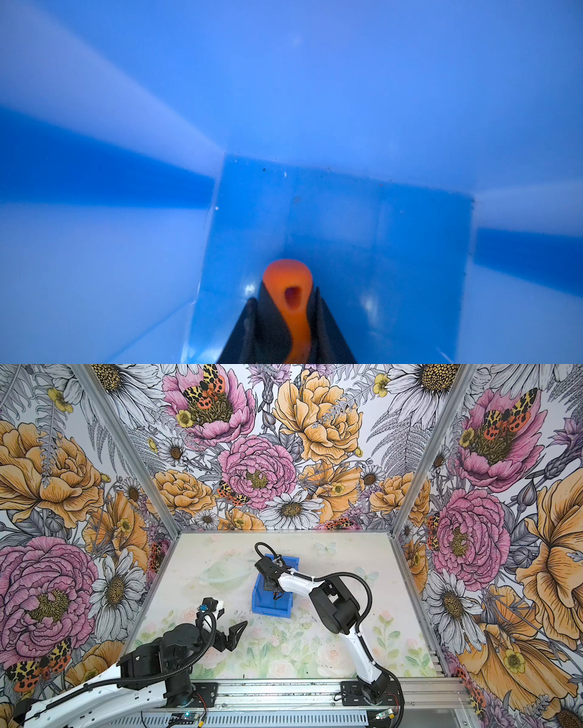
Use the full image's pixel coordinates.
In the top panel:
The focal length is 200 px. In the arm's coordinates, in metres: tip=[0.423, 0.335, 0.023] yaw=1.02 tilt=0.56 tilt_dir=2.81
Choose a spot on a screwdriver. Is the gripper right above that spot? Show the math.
Screwdriver: at (288, 284)
Where the gripper would land: (284, 306)
Offset right in the image ≈ 0.004 m
Offset up in the image ≈ 0.014 m
Image right, in the arm's axes = (cos(yaw), sin(yaw)) = (cos(1.02), sin(1.02)) = (0.523, 0.852)
Image up, in the arm's axes = (-sin(yaw), cos(yaw)) = (-0.852, 0.523)
Move = offset right * image right + offset up * image up = 0.004 * (0.523, 0.852) + 0.014 * (-0.852, 0.523) = (-0.010, 0.011) m
Goal = tip + move = (0.423, 0.335) + (-0.010, 0.011) = (0.413, 0.346) m
Length of the move = sqrt((-0.010)^2 + 0.011^2) = 0.015 m
Lined up (within 0.02 m)? 0.015 < 0.02, so yes
